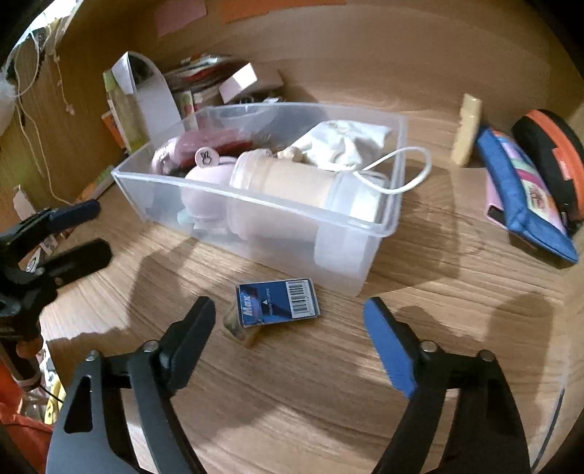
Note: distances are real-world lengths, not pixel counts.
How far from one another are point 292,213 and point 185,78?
0.959ft

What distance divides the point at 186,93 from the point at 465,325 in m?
0.426

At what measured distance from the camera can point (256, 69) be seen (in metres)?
0.246

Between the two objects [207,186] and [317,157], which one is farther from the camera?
[317,157]

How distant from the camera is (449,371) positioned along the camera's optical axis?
0.051m

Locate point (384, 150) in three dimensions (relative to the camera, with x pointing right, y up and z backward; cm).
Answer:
(8.7, 8.3, -18.0)

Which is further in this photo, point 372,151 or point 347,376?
point 372,151

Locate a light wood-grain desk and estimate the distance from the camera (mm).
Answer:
(329, 383), 111 mm

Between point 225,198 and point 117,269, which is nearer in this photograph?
point 225,198

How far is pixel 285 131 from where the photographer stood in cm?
24.3

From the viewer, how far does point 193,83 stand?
0.248 metres

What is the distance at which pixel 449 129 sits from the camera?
23.7cm

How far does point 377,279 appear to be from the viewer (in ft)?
0.495

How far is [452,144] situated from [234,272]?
1.130ft

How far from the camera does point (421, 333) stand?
120 mm

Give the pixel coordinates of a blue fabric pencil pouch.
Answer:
(526, 193)

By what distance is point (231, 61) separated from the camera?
268mm

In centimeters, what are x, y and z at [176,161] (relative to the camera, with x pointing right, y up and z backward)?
(-11.0, 7.8, -19.0)

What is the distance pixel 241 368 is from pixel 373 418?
86mm
